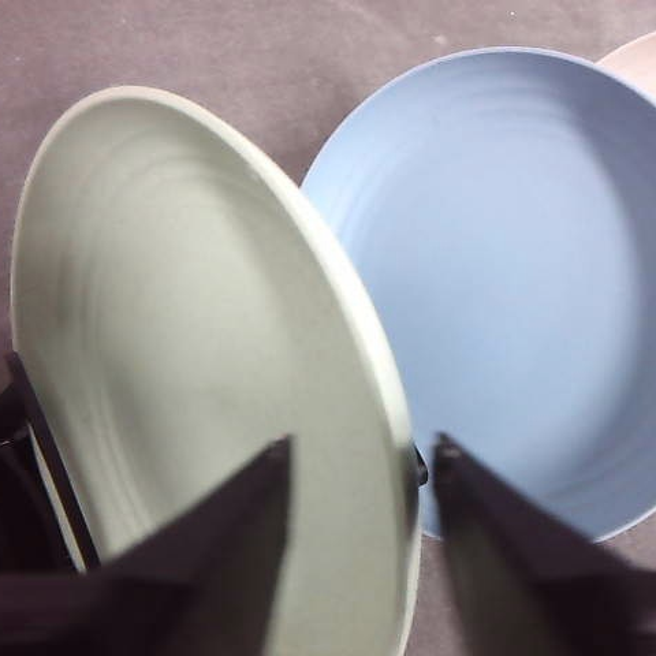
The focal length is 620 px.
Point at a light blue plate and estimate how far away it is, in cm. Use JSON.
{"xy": [539, 233], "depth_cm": 25.0}
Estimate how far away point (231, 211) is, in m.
0.176
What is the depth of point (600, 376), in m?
0.236
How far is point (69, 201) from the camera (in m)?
0.205
